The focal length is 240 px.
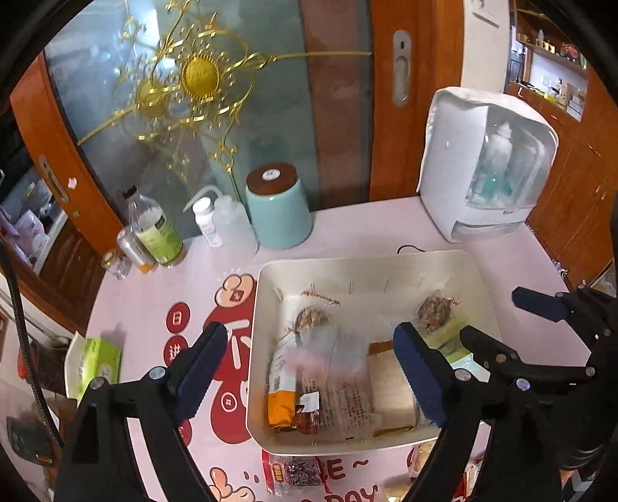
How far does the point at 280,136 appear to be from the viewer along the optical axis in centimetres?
41.4

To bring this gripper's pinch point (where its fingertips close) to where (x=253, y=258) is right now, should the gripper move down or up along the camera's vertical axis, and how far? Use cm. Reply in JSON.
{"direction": "up", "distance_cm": 4.2}

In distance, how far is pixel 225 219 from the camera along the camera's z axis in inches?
14.77

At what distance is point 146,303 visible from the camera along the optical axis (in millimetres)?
408

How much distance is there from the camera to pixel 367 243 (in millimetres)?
446

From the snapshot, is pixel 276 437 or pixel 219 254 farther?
pixel 219 254

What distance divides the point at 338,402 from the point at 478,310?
0.232 metres

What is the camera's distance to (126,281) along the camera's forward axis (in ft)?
1.477

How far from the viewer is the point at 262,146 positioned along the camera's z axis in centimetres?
42.0

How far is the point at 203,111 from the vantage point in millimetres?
327

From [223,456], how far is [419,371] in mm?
324

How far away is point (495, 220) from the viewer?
0.341 meters

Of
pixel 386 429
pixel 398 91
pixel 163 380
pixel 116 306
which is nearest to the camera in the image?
pixel 163 380

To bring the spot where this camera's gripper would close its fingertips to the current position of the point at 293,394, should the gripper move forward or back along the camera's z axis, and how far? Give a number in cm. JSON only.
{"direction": "forward", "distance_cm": 11.8}

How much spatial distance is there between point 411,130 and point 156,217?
539mm

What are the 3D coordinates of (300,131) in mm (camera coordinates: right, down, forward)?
(-13, -255, 417)

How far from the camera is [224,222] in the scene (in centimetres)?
37.8

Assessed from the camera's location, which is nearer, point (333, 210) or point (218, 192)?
point (218, 192)

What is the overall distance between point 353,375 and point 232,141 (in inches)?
17.14

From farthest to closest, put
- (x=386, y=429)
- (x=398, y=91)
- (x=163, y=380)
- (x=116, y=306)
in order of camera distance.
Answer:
(x=116, y=306)
(x=398, y=91)
(x=386, y=429)
(x=163, y=380)

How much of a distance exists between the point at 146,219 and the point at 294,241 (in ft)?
0.966

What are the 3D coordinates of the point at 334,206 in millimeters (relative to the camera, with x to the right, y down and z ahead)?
(68, -136, 578)

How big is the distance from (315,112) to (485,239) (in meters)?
0.450

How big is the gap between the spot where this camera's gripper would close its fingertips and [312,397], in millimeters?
170

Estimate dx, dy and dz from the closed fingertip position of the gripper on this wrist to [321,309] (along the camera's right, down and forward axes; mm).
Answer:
(22, 40, 237)

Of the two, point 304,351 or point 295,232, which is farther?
point 295,232

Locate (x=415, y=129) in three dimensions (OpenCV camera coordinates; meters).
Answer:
(0.226, -0.276, 0.403)
